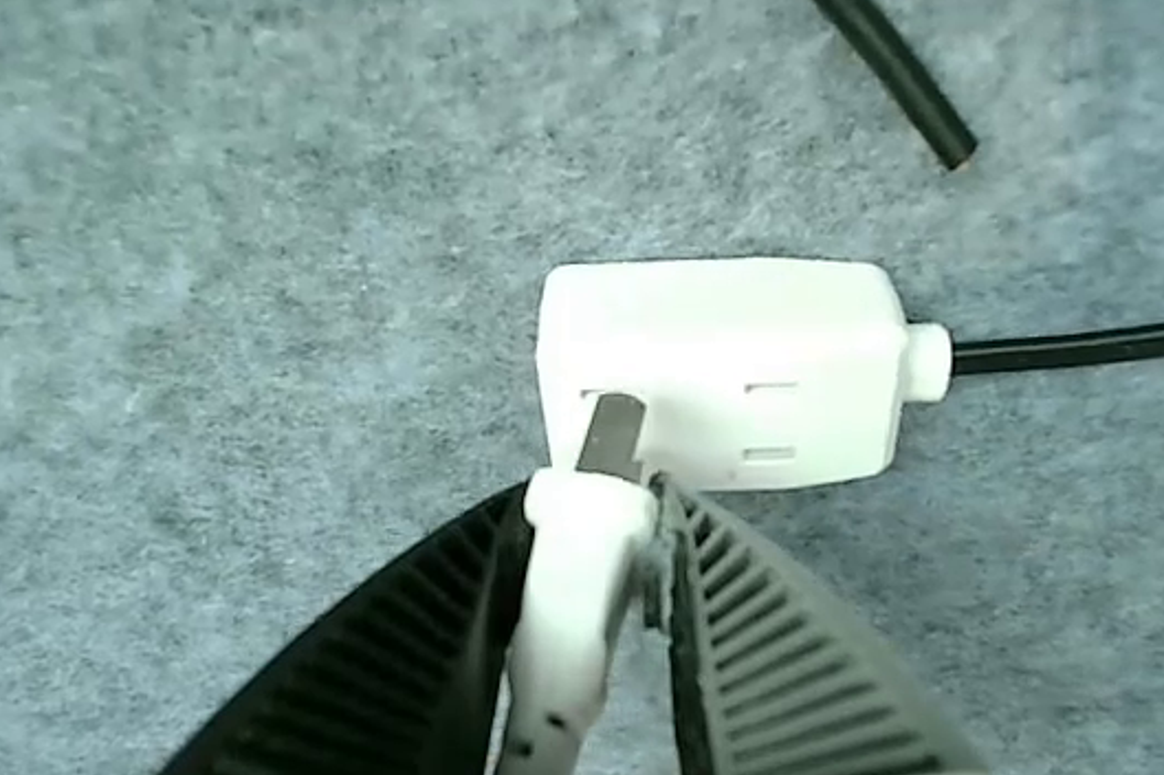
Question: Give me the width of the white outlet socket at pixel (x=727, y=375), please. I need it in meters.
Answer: 0.033 m.

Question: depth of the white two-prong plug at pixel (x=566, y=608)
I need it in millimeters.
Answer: 115 mm.

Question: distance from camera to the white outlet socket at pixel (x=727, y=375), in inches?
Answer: 5.2 in.

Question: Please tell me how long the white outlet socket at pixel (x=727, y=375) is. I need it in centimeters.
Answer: 5.7 cm.

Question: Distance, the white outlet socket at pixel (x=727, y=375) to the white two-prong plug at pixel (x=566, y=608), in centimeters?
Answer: 3.8 cm.

